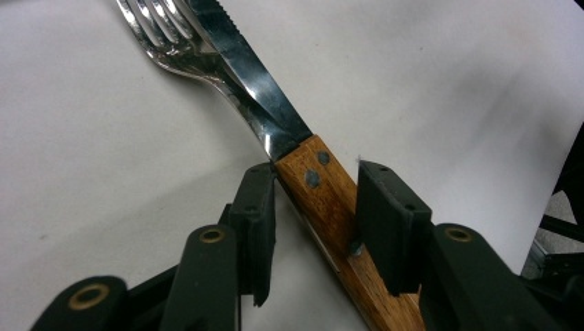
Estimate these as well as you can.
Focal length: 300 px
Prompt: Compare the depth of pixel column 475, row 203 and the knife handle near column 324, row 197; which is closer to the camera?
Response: The knife handle near column 324, row 197.

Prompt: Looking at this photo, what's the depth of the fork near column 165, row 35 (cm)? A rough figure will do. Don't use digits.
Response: Twelve centimetres.

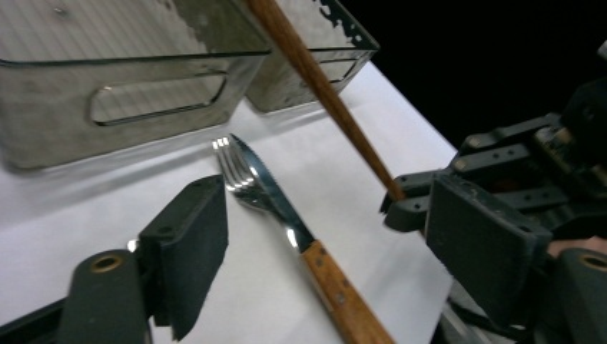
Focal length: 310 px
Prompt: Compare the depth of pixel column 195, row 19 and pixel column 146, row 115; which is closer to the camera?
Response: Pixel column 146, row 115.

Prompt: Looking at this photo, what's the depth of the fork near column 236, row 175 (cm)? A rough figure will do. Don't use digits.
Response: Twenty-four centimetres.

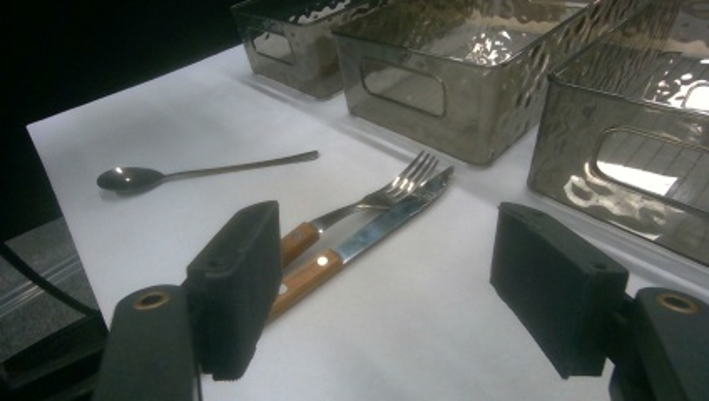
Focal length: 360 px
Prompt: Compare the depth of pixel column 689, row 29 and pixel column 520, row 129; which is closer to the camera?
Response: Pixel column 520, row 129.

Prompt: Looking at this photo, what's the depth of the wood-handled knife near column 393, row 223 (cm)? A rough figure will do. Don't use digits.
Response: Twenty-three centimetres.

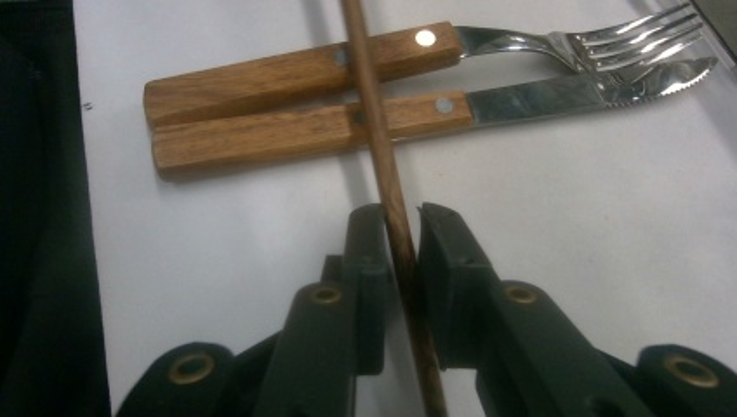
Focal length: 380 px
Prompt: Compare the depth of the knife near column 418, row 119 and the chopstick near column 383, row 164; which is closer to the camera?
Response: The chopstick.

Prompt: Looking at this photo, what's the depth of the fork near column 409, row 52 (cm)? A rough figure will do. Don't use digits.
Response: Twelve centimetres.

